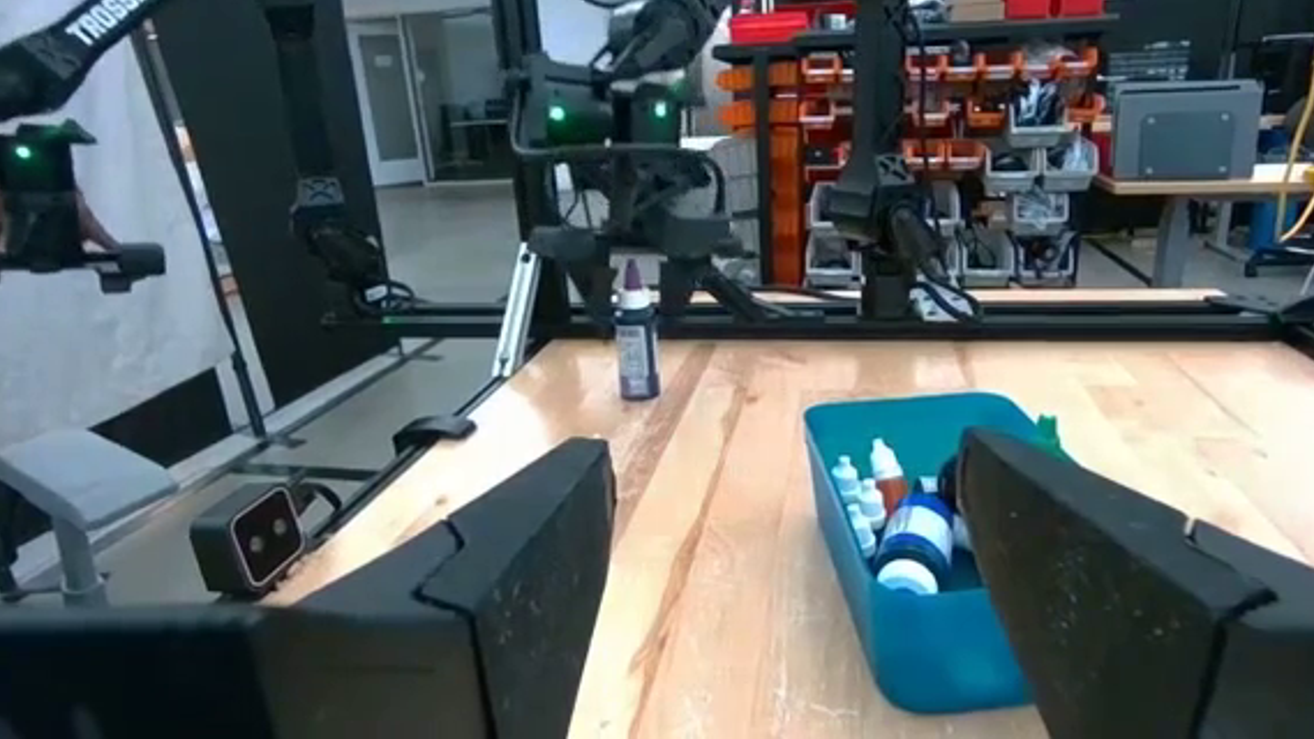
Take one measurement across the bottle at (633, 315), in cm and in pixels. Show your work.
Physical span ≈ 11.6 cm
Edges: (630, 262), (640, 397)
Apparent span = √((640 - 630)² + (397 - 262)²) = 135 px
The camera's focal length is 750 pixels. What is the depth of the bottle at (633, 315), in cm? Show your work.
Depth = focal length · physical span / apparent span = 750 · 11.6 / 135 = 64.4 cm
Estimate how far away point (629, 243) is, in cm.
60.6
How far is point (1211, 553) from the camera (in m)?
0.068
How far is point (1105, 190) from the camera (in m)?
2.110
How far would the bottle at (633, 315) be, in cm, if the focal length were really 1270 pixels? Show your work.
Depth = focal length · physical span / apparent span = 1270 · 11.6 / 135 = 109.1 cm
